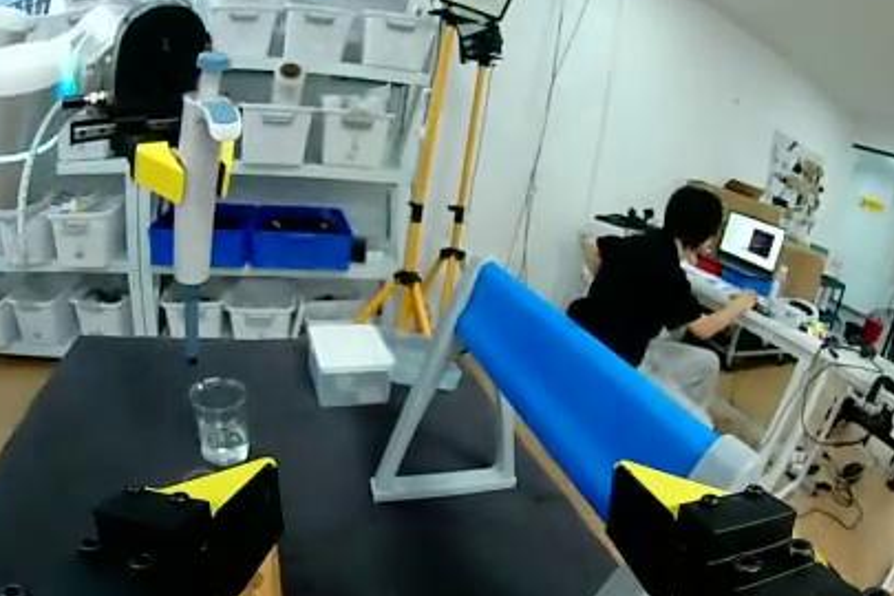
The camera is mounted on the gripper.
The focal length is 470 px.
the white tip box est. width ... 116 mm.
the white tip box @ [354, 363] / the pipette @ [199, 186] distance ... 416 mm.
